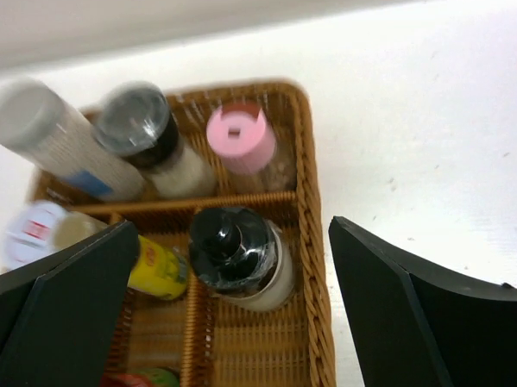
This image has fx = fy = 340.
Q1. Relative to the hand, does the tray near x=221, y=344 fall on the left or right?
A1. left

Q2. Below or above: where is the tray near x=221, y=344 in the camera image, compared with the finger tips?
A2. below

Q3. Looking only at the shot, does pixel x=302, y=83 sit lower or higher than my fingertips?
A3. higher

